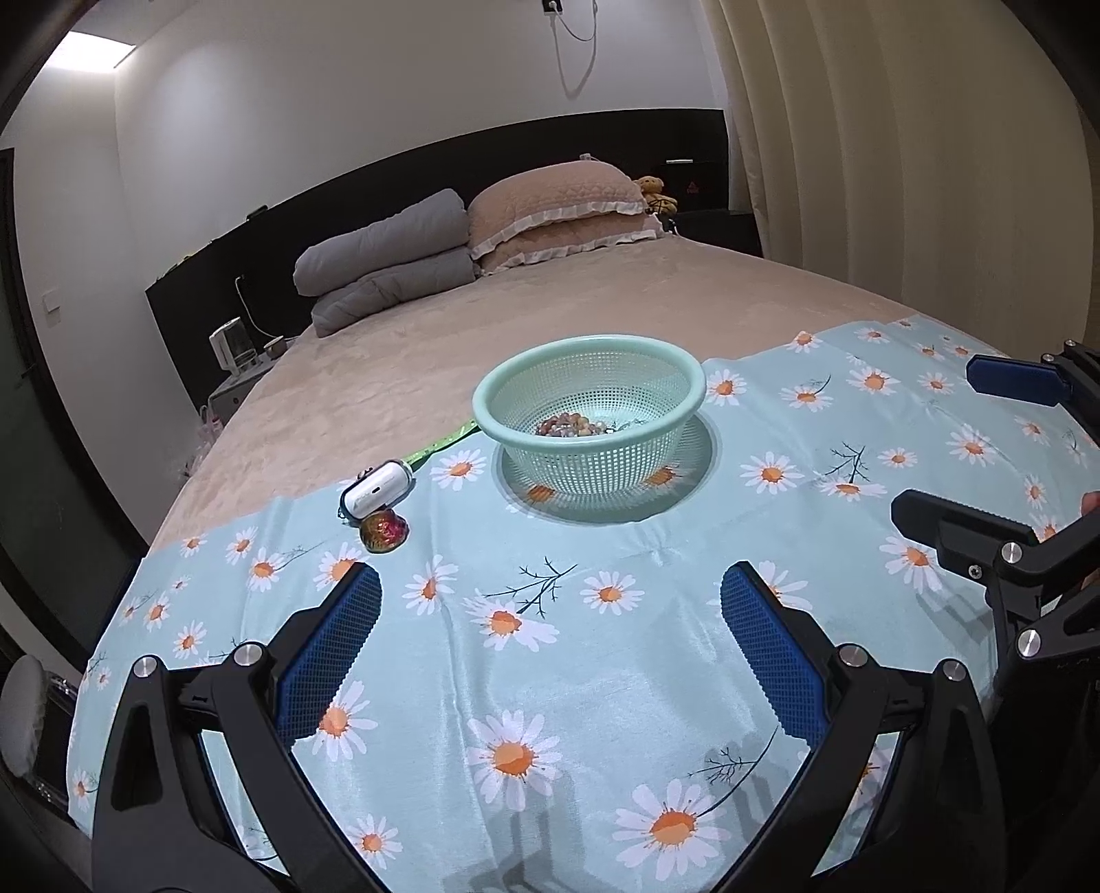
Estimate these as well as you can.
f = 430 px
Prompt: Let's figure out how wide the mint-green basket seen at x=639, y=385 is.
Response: ~7.0 in.

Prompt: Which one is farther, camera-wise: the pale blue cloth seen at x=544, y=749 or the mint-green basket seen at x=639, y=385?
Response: The mint-green basket.

